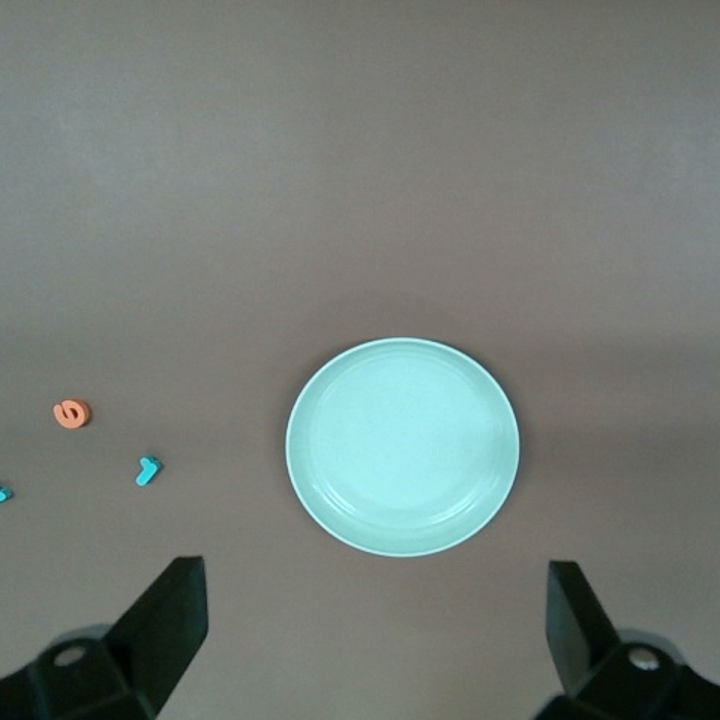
Measured from the fingertips, the blue plate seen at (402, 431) is 0.348 meters away.
